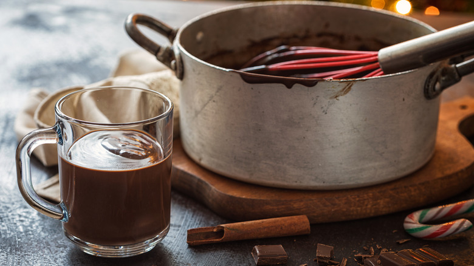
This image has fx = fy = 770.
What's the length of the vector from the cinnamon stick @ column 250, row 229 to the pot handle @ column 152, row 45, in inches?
6.9 in

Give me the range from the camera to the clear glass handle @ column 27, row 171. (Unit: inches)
20.0 in

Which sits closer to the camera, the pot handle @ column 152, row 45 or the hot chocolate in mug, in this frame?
the hot chocolate in mug

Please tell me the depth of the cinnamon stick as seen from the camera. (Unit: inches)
21.5 in

